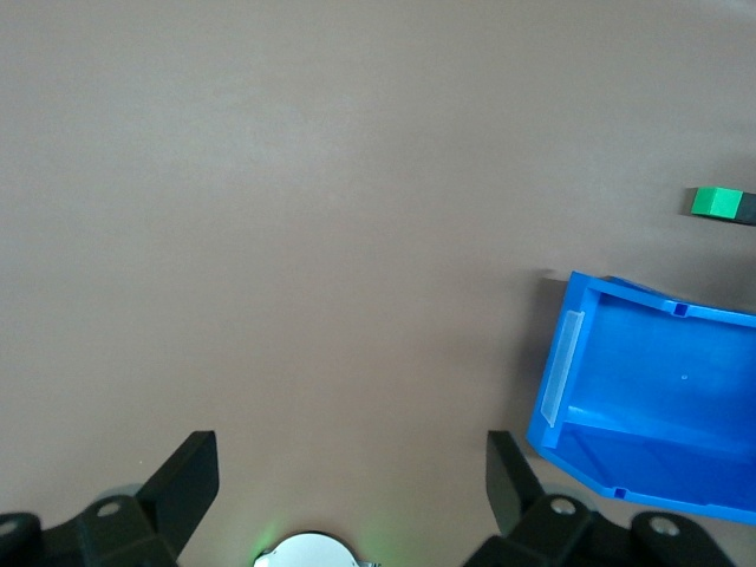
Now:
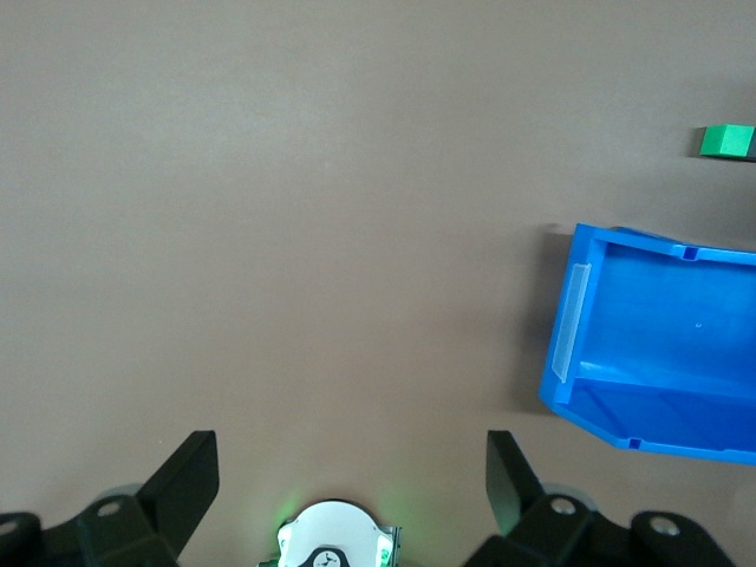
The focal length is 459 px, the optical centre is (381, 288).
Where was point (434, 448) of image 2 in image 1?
[418, 484]
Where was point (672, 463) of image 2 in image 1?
hidden
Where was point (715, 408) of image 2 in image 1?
[698, 460]
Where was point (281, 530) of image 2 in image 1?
[258, 561]
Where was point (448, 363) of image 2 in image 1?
[438, 399]
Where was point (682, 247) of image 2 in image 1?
[673, 303]
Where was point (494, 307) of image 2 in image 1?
[487, 347]
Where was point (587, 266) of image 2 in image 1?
[581, 314]
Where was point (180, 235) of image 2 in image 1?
[180, 255]
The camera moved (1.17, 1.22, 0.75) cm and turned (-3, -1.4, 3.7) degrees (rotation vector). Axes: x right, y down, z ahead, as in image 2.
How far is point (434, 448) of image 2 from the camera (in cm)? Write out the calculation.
Match in image 1: (418, 484)
Lens distortion: small
Corrected for the turn = (418, 484) rotated by (3, 1.4, -3.7) degrees = (440, 454)
Shift in x = 440 - 434 = 6 px, too small to triangulate
Depth by eye ≈ 70.5 cm
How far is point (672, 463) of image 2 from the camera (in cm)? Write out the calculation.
Match in image 1: hidden, so can't triangulate
Depth by eye ≈ 68.7 cm
